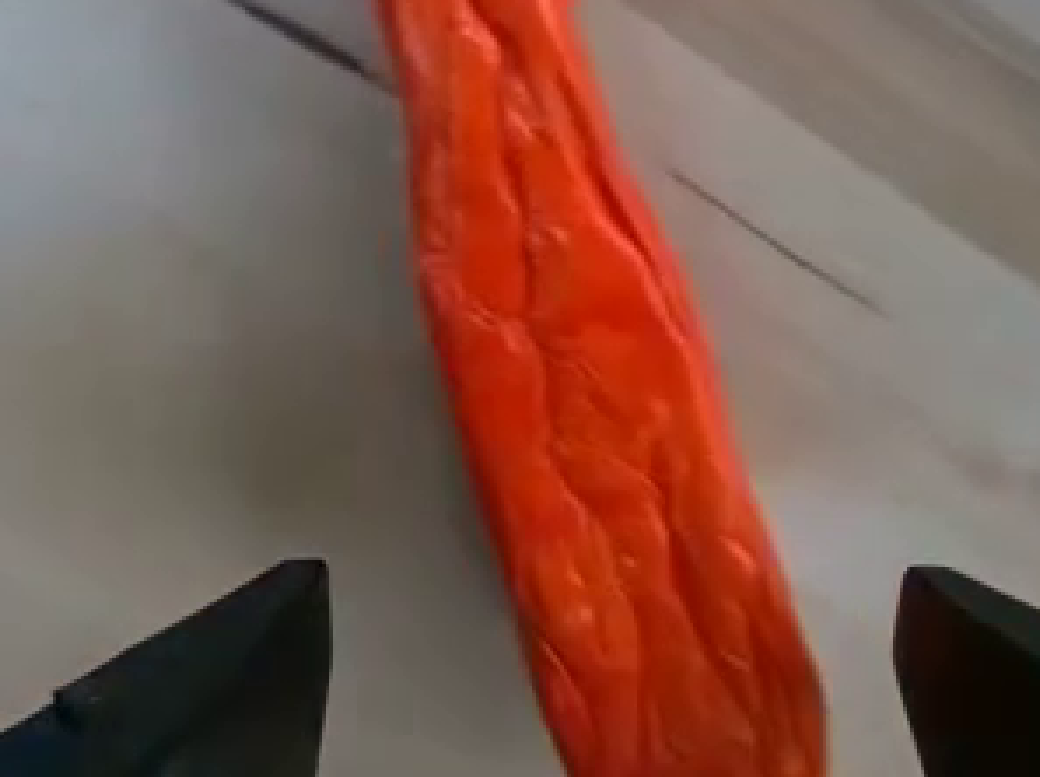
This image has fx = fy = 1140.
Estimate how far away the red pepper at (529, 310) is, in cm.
10.3
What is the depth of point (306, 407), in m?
0.121
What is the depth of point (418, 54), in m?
0.096
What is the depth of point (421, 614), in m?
0.129
